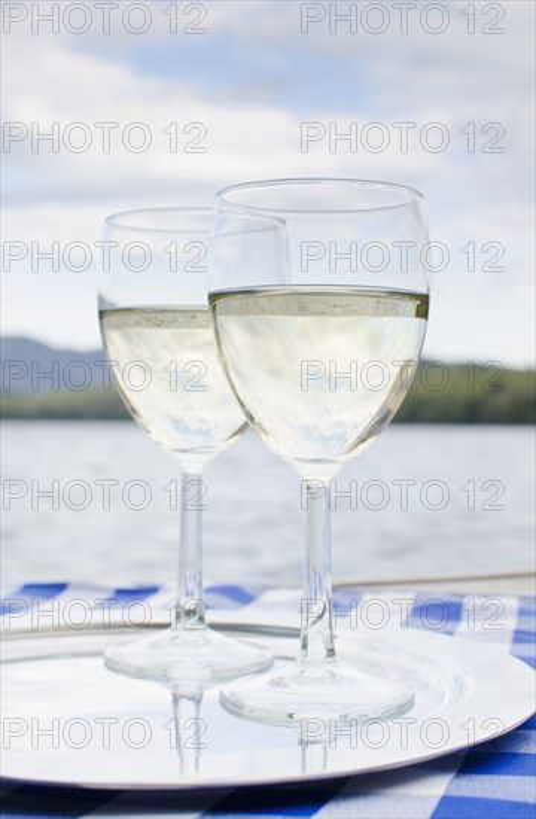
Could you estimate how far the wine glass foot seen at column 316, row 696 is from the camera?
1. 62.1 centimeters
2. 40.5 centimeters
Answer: 1.
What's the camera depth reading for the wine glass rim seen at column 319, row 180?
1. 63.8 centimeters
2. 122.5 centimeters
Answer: 1.
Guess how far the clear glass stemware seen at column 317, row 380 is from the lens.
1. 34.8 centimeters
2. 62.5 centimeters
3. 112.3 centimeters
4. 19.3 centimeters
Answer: 2.
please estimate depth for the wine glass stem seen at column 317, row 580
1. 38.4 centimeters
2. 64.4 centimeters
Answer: 2.
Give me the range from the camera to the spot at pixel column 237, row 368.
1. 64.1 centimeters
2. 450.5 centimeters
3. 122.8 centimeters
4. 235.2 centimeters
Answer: 1.
